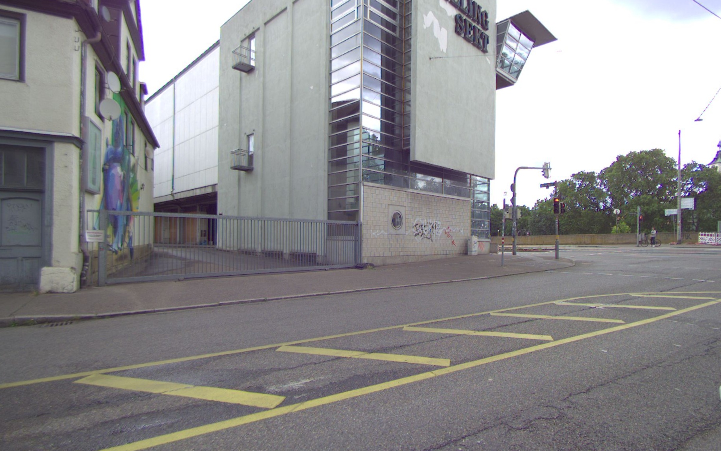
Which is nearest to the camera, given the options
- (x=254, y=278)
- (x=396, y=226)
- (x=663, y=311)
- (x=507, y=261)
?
(x=663, y=311)

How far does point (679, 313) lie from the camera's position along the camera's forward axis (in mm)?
7013

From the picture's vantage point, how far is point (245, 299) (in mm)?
9172

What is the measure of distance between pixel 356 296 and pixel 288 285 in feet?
8.68

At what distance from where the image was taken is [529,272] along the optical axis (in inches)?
550

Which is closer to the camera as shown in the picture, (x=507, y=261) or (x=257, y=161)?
(x=507, y=261)

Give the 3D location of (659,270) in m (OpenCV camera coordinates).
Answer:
(10.12, 1.48, 13.07)

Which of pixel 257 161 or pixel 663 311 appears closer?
pixel 663 311

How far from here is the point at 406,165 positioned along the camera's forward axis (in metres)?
20.0

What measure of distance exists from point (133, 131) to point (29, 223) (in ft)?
33.2

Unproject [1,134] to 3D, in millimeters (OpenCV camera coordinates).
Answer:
(-8226, -1990, 8990)

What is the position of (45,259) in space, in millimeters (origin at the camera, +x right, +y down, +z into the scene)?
(-7534, 785, 9334)

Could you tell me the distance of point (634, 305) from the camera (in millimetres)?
7618

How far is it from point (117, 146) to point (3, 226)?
648 centimetres

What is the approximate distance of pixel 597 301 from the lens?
26.2 ft

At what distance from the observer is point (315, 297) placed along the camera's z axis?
923cm

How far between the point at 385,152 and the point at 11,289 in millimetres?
15362

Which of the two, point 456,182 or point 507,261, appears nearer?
point 507,261

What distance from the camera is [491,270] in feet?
49.2

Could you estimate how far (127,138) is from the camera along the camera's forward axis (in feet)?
54.9

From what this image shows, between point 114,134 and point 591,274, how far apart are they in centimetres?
1750

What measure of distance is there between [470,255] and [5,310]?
1830 centimetres

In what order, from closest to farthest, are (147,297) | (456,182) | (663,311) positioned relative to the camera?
1. (663,311)
2. (147,297)
3. (456,182)
